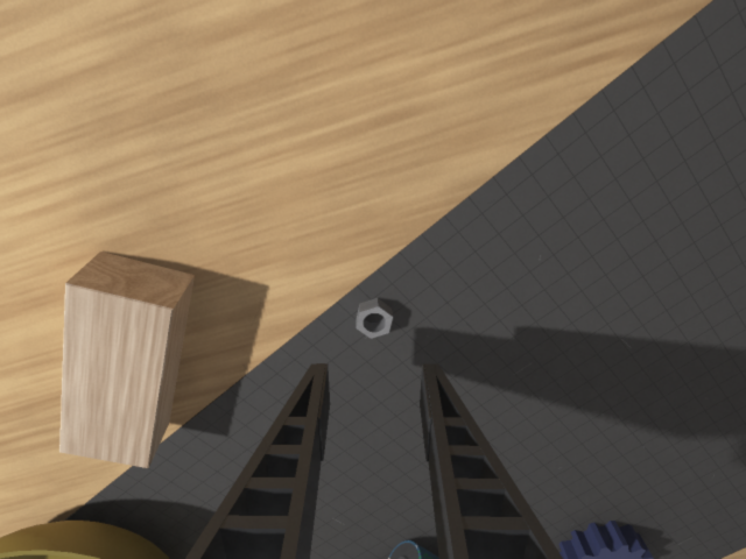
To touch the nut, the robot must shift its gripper 1 mm right, 4 mm up and 30 mm forward.
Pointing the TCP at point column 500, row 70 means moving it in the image up.
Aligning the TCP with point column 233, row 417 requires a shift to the left.
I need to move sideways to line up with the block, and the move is 88 mm left.
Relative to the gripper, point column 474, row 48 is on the right.
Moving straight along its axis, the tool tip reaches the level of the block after 6 mm.
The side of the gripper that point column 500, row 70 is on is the right.
